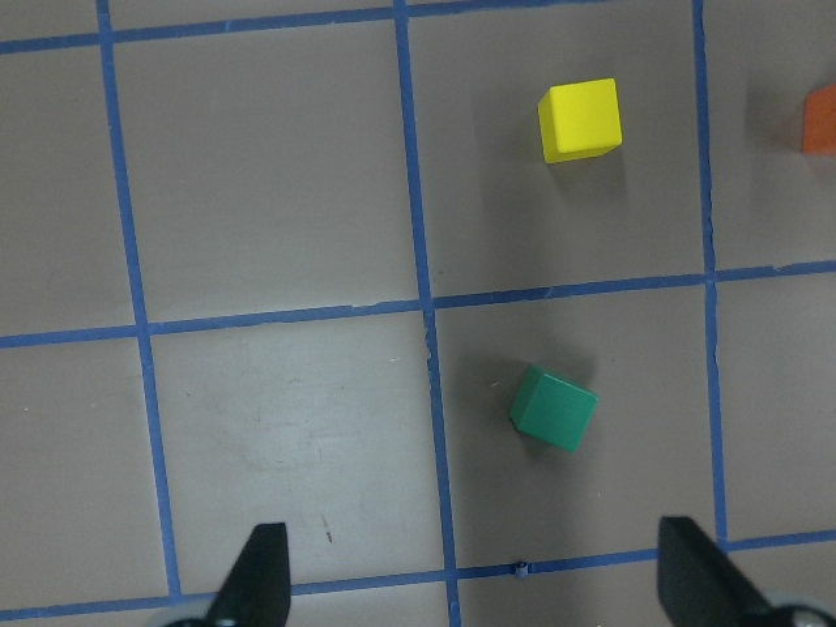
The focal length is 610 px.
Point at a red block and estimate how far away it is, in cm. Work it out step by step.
Location: (814, 136)
Edges: (819, 90), (819, 153)
Apparent size = 153 - 90 = 63 px
Actual size ~ 5.0 cm
Depth = focal length * actual size / apparent size = 610 * 5.0 / 63 = 48.4 cm
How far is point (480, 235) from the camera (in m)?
0.51
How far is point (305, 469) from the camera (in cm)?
51.9
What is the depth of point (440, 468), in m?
0.52
